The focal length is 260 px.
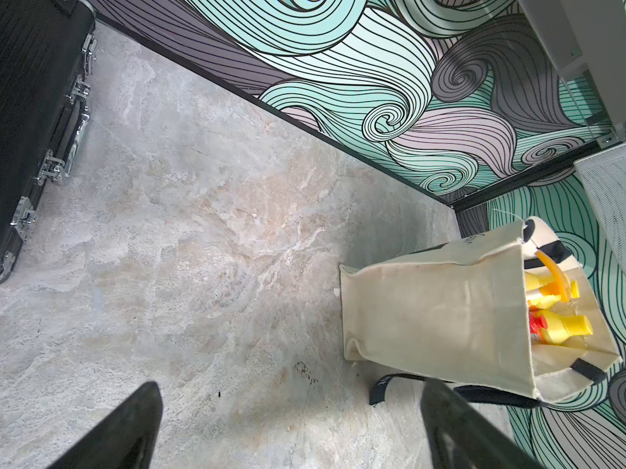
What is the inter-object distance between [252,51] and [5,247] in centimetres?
41.6

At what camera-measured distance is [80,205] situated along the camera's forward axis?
264 mm

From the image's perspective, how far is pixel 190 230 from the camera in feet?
1.090

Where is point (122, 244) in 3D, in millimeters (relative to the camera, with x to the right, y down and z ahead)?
(-215, 11, 278)

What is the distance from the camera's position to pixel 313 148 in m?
0.547

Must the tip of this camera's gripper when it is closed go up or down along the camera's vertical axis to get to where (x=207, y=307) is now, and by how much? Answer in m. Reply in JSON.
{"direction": "down", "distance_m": 0.034}

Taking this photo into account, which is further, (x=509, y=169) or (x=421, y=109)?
(x=509, y=169)

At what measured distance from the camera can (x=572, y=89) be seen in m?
0.564

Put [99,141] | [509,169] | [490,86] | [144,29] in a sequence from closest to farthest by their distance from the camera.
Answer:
[99,141]
[144,29]
[490,86]
[509,169]

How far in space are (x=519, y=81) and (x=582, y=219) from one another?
1.332 ft

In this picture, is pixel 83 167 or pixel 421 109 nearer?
pixel 83 167

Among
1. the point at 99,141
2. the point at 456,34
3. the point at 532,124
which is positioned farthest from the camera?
the point at 532,124

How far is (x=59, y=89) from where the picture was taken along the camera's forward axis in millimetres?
236

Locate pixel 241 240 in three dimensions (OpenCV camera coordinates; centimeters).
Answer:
(-10.5, 0.9, 37.5)

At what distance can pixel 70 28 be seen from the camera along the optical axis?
10.11 inches

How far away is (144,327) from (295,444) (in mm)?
233

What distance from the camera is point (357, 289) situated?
0.445m

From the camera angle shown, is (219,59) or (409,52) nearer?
(219,59)

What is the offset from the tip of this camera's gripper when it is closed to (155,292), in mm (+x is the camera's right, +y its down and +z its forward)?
(-172, 10, 191)

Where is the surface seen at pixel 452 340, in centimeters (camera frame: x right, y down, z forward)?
(15.8, 11.4, 31.5)

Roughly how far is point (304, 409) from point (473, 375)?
21.0 cm

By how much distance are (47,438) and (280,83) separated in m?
0.546

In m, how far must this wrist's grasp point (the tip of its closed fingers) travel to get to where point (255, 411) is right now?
0.275

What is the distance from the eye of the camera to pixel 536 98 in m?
0.598

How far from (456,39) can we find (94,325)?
0.644m

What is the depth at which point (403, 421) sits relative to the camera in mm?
464

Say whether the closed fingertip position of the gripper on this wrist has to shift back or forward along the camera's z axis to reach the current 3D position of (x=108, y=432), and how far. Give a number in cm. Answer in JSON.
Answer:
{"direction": "back", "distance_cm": 3.0}
